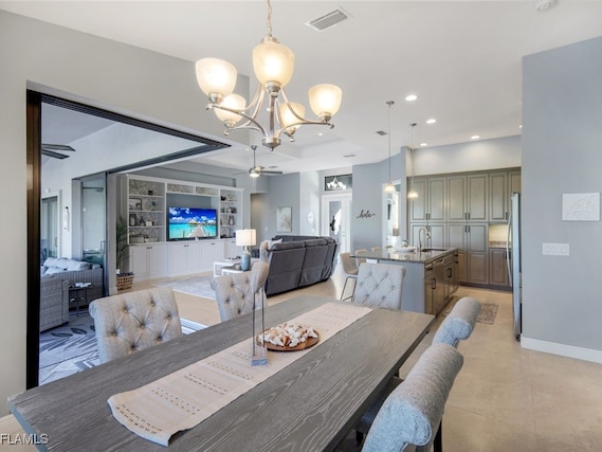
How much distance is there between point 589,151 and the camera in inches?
110

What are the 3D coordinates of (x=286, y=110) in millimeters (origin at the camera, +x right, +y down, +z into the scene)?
(-103, -840, 2218)

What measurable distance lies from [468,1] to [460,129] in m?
3.55

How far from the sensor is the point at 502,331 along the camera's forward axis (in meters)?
3.60

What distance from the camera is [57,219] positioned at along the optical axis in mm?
6995

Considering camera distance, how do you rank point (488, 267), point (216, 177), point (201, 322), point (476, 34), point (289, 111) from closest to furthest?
1. point (289, 111)
2. point (476, 34)
3. point (201, 322)
4. point (488, 267)
5. point (216, 177)

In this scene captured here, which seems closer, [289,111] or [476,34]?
[289,111]

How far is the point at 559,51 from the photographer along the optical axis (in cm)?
293

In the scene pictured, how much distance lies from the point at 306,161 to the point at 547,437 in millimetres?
7572

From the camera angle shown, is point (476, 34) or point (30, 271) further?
point (476, 34)

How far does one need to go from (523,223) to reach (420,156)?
391 cm

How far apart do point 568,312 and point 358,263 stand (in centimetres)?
264

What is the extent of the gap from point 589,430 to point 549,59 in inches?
129

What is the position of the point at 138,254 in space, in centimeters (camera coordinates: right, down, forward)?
(-379, 67, 729)

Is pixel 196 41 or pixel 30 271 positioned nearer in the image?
pixel 30 271

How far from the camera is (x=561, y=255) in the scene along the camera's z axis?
2955 mm

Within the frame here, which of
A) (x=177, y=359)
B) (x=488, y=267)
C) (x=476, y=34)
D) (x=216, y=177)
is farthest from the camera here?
(x=216, y=177)

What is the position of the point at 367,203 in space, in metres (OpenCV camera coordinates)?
(1.87, -0.62, 8.38)

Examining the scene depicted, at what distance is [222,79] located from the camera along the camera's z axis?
173 centimetres

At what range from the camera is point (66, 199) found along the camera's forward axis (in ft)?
21.6

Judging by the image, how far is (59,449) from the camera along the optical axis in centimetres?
87

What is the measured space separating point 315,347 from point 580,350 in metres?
3.03

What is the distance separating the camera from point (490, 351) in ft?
10.1
